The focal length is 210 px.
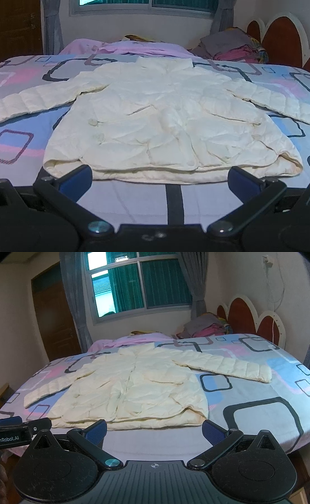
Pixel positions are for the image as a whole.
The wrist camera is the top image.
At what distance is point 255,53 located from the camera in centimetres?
155.7

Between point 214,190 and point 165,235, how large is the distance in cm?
29.6

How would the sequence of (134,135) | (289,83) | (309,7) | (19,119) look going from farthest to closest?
(309,7) → (289,83) → (19,119) → (134,135)

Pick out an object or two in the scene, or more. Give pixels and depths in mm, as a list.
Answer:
- red headboard [286,40]: 1385 mm
- cream padded jacket [163,121]: 443 mm
- bed [138,196]: 315 mm
- pink blanket [121,48]: 1068 mm

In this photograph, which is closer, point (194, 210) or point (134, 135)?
point (194, 210)

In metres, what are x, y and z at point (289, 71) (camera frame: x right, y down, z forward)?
(0.724, -0.291, 0.932)

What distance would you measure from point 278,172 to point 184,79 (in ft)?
1.432

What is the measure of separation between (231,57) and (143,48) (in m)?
0.874

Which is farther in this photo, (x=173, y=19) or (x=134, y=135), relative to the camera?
(x=173, y=19)

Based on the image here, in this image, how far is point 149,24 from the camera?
1.984 metres

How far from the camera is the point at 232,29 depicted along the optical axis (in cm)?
187.4

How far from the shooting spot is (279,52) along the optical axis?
1.495 metres

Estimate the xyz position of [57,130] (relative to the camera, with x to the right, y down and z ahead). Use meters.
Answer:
(-0.199, 0.011, 0.394)

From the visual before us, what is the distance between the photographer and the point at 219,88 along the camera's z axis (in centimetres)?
62.9

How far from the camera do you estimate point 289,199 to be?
0.256 feet

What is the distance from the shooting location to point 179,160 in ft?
1.120

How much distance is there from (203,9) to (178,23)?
12.98 inches

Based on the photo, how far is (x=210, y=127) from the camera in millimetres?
445
